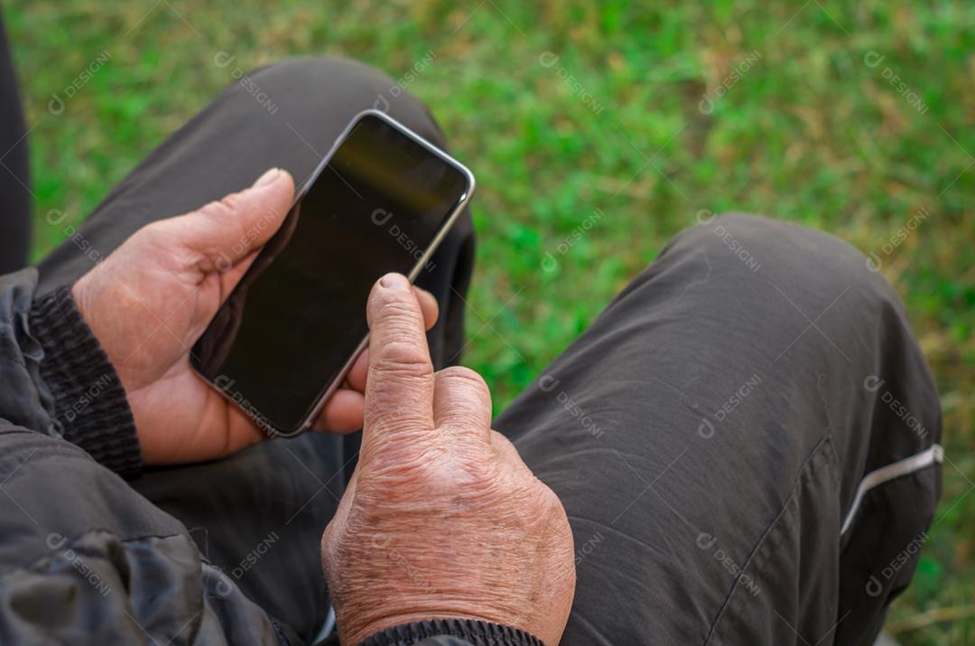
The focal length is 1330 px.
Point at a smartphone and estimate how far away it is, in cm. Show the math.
Pixel: (330, 271)
Edge pixels: (236, 403), (422, 136)
Size in pixels = sqrt((422 - 236)**2 + (403 - 136)**2) = 325 px
Physical size ~ 13.0 cm
Depth = focal length * physical size / size in pixels = 1330 * 13.0 / 325 = 53.2 cm
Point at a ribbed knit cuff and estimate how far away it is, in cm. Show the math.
Pixel: (84, 385)
Edge pixels: (43, 296), (125, 474)
Size in pixels = sqrt((125 - 43)**2 + (474 - 296)**2) = 196 px
Physical size ~ 7.3 cm
Depth = focal length * physical size / size in pixels = 1330 * 7.3 / 196 = 49.5 cm
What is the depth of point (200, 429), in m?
0.532
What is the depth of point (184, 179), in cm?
57.2
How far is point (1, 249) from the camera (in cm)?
61.0
